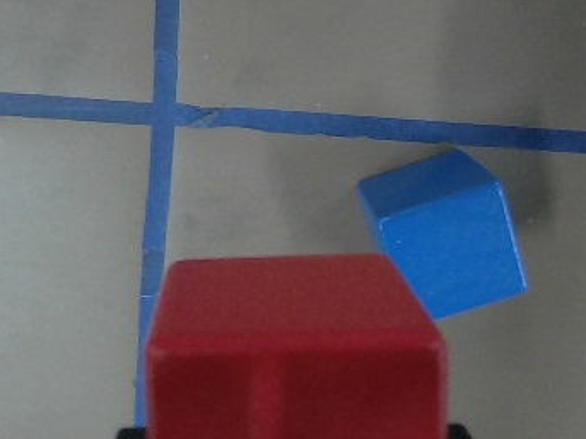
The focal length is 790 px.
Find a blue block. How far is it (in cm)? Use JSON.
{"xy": [445, 231], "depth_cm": 30.4}
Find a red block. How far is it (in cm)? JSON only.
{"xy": [294, 429], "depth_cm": 13.5}
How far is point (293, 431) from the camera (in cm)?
13.5
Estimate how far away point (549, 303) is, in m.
0.368
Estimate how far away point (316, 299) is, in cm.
15.0
